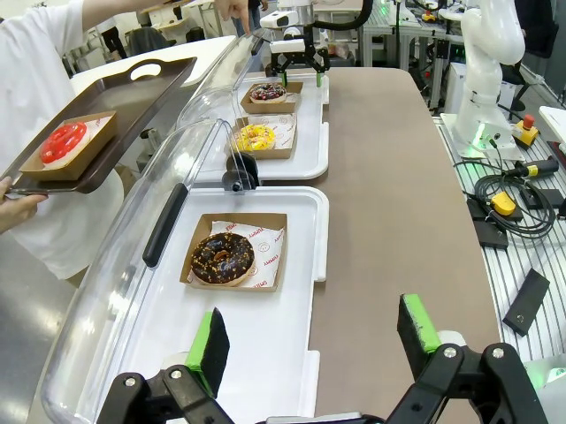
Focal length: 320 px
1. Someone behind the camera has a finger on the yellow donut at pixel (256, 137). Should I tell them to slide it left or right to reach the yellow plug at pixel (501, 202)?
Right
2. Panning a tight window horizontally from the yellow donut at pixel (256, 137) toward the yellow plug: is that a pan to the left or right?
Right
